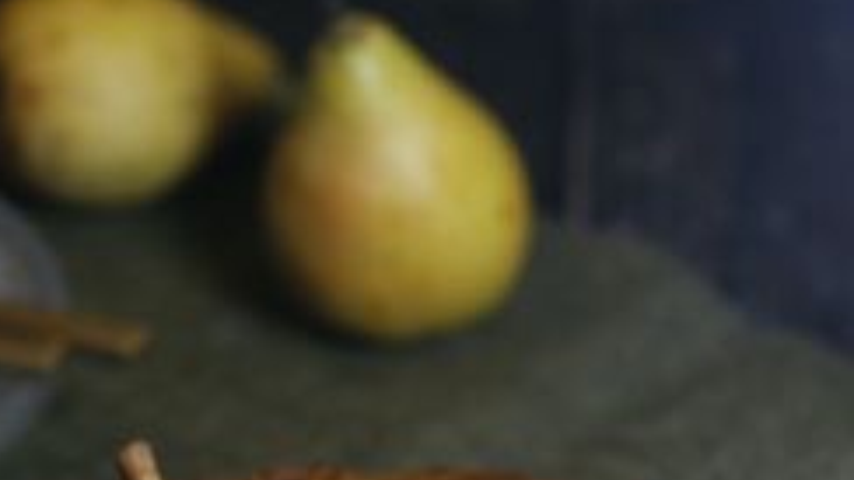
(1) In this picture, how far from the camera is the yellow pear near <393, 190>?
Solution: 113.8 cm.
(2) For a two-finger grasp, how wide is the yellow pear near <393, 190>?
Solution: I'd put it at 8.0 cm.
